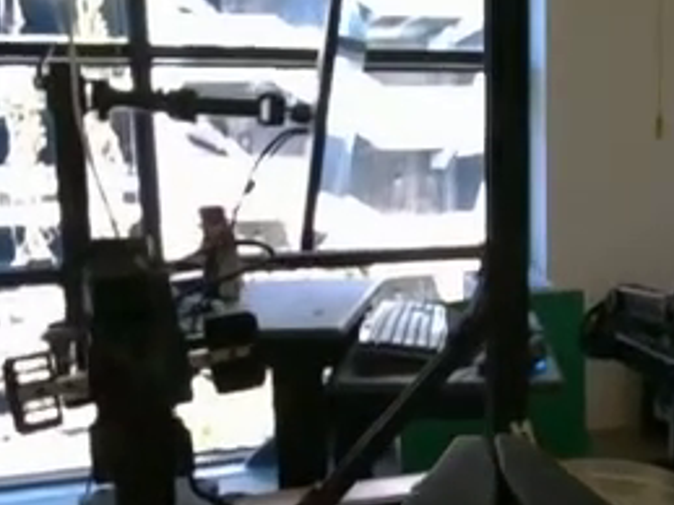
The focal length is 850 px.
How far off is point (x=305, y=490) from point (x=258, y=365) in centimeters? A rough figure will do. 30
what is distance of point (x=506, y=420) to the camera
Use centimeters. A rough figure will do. 86
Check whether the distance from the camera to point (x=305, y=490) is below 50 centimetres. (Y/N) N
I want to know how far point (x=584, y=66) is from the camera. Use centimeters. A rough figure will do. 324
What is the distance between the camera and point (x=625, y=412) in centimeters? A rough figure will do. 348
